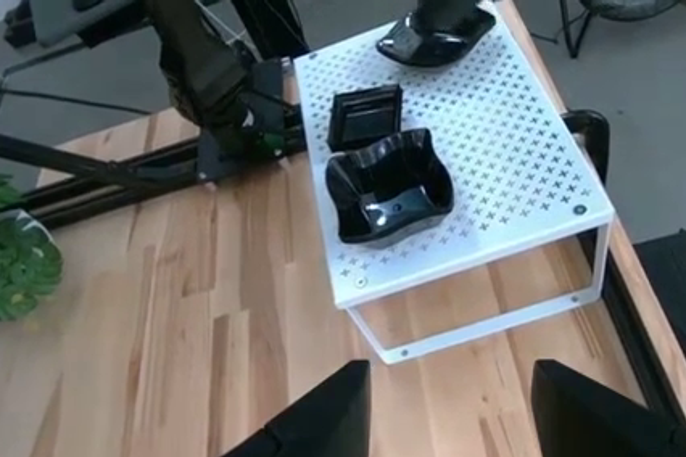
Along where the gripper points, the separation between its tips and the black dish at pixel column 390, row 185 is 33.5 cm.
Centering the tool tip on the black dish at pixel column 390, row 185 calls for a sideways translation of 2.7 cm to the left.
